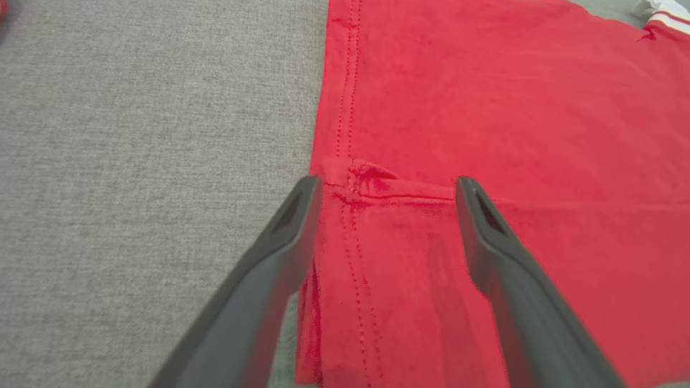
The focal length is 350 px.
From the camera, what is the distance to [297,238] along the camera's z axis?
3.37 inches

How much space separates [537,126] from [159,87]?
7.46 inches

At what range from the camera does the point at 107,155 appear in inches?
5.67

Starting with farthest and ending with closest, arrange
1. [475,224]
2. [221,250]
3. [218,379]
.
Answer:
[221,250], [475,224], [218,379]

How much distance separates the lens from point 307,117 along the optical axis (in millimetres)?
163

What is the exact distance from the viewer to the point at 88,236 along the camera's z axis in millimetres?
130

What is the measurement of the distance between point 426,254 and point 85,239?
12.4cm

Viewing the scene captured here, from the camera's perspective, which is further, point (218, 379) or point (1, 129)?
point (1, 129)

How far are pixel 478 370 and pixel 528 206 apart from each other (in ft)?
0.24

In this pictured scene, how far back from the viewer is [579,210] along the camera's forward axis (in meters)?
0.15

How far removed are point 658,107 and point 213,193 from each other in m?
0.27

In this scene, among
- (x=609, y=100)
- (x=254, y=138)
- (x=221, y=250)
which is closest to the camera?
(x=221, y=250)

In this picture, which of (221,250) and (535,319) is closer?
(535,319)

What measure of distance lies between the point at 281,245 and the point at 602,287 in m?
0.14

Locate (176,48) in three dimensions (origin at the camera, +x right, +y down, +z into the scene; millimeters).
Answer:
(-83, -72, 174)

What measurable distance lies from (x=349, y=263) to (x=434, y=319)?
0.125 ft

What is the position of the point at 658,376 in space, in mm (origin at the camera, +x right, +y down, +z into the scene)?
(125, 74, 129)

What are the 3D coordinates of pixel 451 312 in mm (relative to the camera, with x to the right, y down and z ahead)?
(41, 45, 133)

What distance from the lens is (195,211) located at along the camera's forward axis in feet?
0.45

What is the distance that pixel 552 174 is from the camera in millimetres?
166

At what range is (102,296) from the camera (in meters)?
0.12

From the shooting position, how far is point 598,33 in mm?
232

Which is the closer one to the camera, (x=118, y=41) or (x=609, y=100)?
(x=118, y=41)
